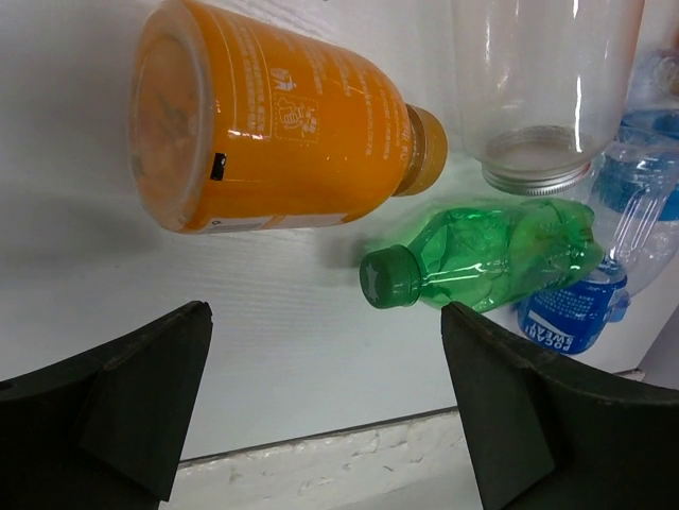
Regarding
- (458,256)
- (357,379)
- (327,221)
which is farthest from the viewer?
(357,379)

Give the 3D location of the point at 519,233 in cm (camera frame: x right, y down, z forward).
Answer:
(10.2, -1.6, 23.9)

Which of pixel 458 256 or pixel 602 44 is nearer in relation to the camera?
pixel 602 44

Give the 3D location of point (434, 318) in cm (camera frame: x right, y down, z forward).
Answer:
(6.6, 4.1, 29.8)

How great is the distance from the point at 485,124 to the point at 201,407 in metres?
0.206

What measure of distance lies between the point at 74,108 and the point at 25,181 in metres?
0.029

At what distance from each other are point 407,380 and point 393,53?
0.229 meters

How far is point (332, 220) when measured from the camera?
14.4cm

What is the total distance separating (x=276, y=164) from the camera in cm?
10.7

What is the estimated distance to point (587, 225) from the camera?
259mm

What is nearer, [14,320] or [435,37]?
[14,320]

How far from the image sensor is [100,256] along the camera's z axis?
15.7 centimetres

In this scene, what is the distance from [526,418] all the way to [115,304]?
0.515 ft

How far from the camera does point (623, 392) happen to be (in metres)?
0.065

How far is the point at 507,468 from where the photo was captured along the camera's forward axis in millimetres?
91

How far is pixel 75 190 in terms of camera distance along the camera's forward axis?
142 mm

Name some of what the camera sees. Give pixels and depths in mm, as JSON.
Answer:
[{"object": "orange bottle", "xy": [266, 128], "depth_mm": 102}]

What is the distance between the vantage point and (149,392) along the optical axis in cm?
10.2
